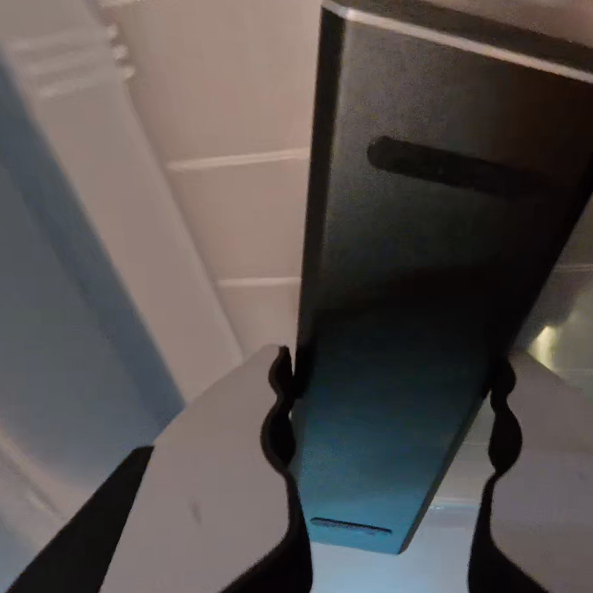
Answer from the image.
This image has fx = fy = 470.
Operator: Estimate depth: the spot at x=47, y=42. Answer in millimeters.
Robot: 140mm
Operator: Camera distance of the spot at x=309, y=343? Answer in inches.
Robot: 4.5in
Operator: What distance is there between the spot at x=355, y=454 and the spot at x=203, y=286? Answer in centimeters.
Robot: 7.2cm
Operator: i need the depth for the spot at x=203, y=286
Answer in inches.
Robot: 6.4in
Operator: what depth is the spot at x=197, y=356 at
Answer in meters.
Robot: 0.181m
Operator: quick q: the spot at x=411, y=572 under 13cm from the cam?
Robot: No
